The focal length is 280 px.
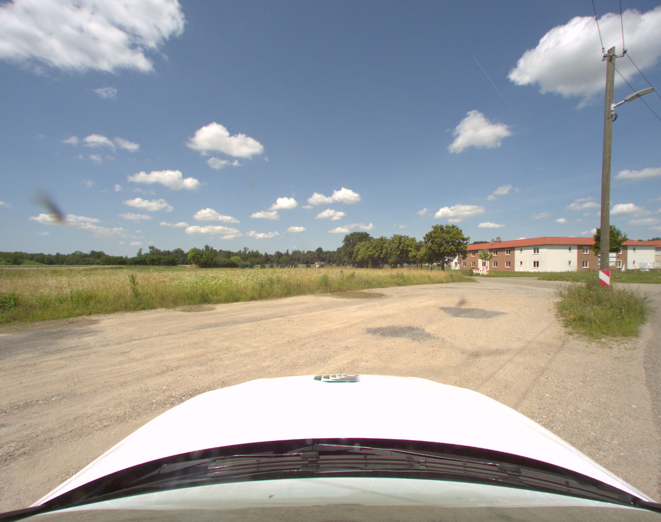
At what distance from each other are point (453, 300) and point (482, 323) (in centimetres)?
531

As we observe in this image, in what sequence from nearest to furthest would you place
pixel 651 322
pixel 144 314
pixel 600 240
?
pixel 651 322 < pixel 144 314 < pixel 600 240

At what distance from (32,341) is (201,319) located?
3.62m

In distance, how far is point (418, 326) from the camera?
7.10 metres

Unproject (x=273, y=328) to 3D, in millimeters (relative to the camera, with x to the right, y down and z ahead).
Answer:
(-1453, 1717, 7095)

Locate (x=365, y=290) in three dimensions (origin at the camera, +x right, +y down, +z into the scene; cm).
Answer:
(239, 199, 1894)

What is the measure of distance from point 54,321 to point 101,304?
1.69m

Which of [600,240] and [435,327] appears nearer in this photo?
[435,327]

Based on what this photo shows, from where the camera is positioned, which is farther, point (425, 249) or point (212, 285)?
point (425, 249)

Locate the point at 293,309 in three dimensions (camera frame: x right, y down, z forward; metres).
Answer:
(-1.41, 1.84, 10.46)

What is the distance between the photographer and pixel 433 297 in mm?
14087

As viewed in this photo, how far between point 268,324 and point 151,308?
595 cm

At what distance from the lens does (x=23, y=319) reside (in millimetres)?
8500

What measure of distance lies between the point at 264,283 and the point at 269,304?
11.7 ft

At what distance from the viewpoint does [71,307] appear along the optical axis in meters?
9.61

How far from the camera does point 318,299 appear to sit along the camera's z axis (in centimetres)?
1377

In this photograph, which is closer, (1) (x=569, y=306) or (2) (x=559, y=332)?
(2) (x=559, y=332)

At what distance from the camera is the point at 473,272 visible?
4321 centimetres

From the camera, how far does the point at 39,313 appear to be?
8865 mm

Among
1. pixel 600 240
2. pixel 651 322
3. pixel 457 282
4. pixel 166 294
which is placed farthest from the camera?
pixel 600 240

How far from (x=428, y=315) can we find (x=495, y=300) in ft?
18.6

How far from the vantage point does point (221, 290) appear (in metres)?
13.8

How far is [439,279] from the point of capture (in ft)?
88.0
